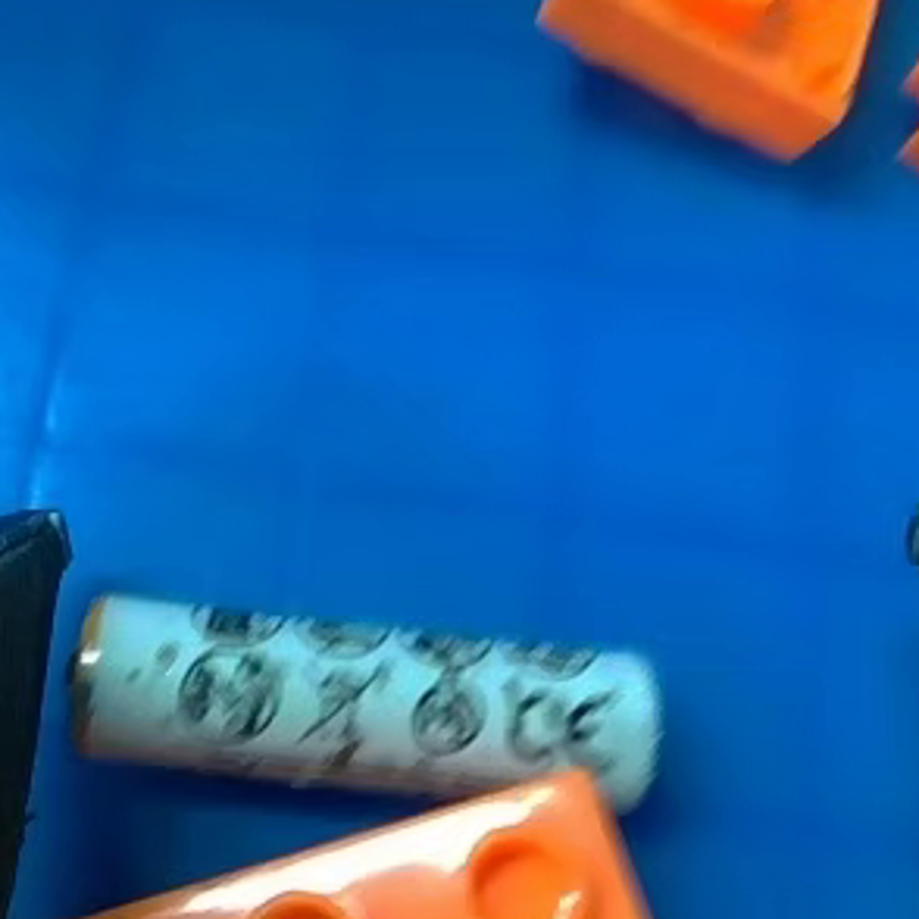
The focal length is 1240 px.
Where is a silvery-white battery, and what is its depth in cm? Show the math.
Pixel: (179, 686)
Endpoints: (78, 675), (659, 739)
Size in the image = sqrt((659 - 78)**2 + (739 - 675)**2) = 585 px
Actual size ~ 4.7 cm
Distance from the camera = focal length * actual size / size in the image = 1240 * 4.7 / 585 = 10.0 cm
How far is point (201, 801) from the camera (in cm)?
10.4
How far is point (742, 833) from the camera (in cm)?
10.5
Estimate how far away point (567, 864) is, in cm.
8.6
